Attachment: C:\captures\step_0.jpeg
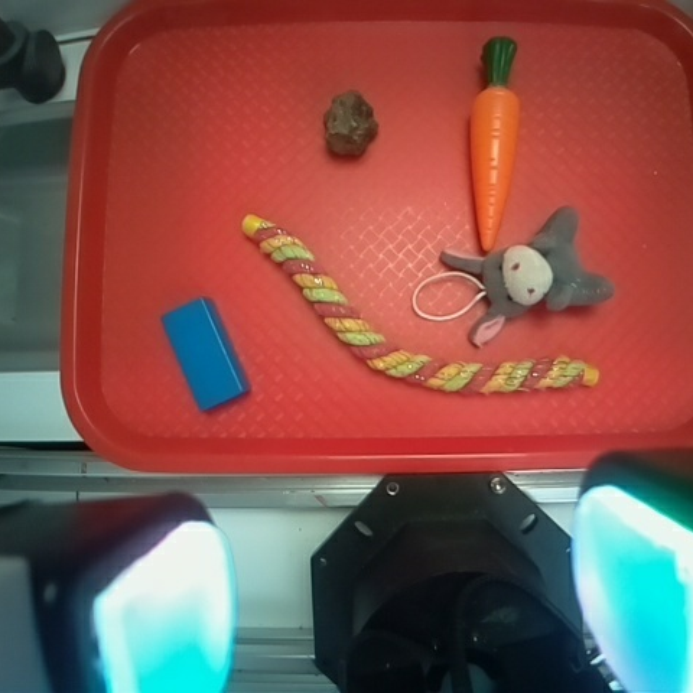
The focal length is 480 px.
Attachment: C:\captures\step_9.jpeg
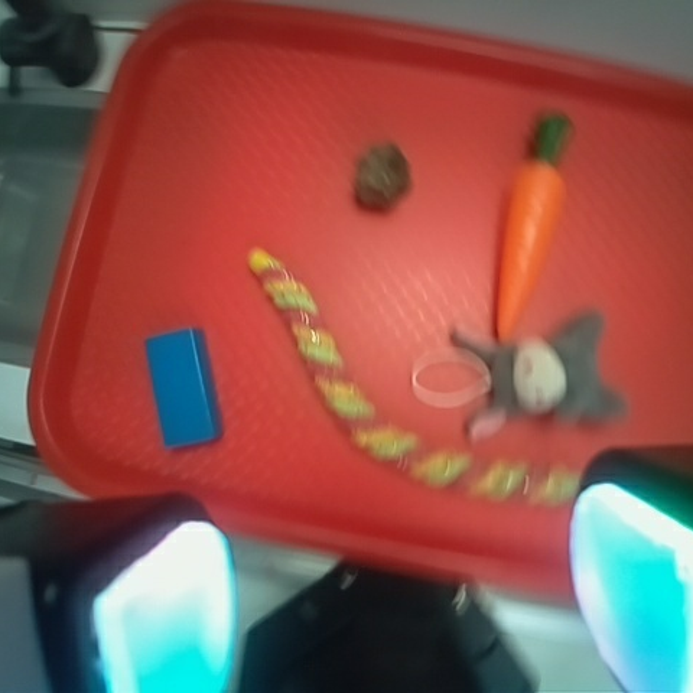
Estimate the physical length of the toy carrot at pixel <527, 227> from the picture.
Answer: 13.9 cm
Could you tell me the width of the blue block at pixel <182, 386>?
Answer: 3.4 cm
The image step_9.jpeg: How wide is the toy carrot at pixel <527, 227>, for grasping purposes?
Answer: 3.1 cm
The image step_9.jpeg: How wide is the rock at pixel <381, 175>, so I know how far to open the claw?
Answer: 3.2 cm
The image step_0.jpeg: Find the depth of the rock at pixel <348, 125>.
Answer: 28.5 cm
